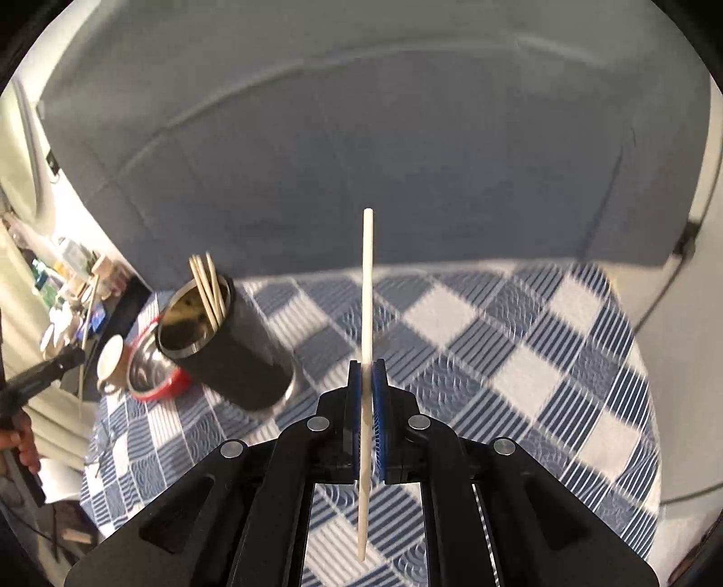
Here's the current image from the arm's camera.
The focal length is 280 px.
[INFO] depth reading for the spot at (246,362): 10.2 in.
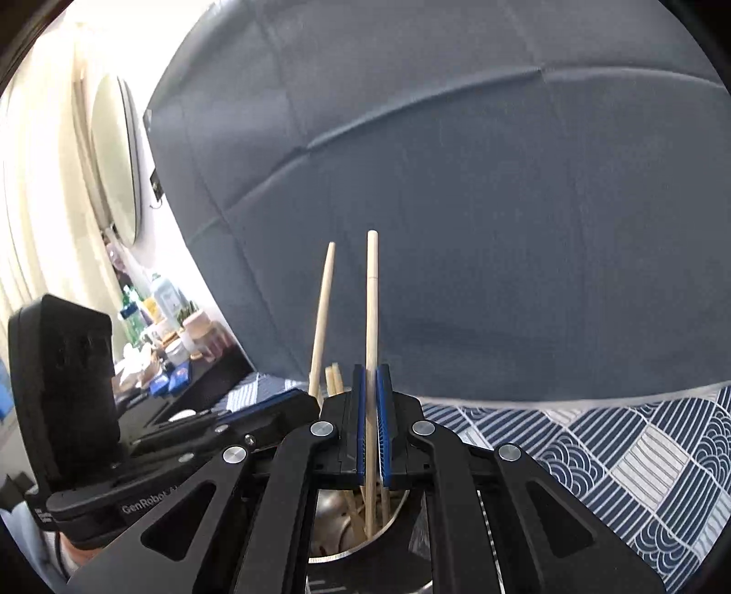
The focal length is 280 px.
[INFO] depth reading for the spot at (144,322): 29.0 in.
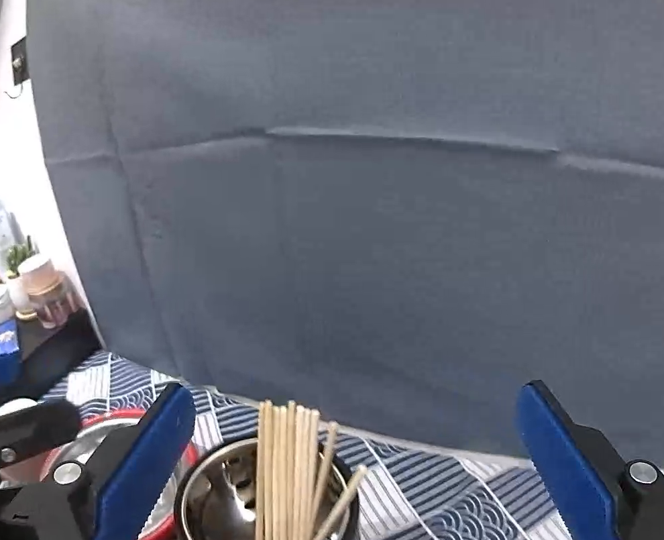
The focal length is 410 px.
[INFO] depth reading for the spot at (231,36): 10.9 in.
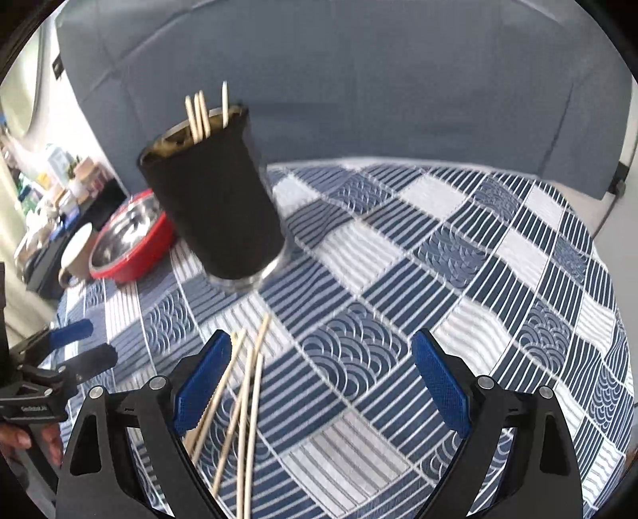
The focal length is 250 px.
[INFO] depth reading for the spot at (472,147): 11.9 in.
